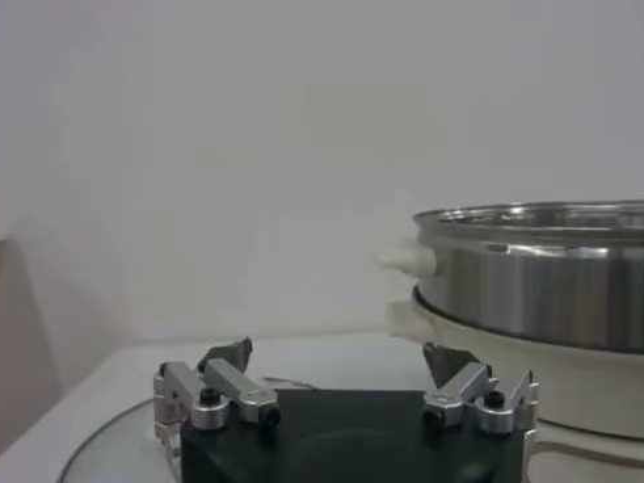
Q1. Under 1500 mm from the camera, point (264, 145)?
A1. yep

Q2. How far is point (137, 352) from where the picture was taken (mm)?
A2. Maybe 716 mm.

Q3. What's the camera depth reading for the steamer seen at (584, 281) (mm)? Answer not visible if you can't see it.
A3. About 278 mm from the camera.

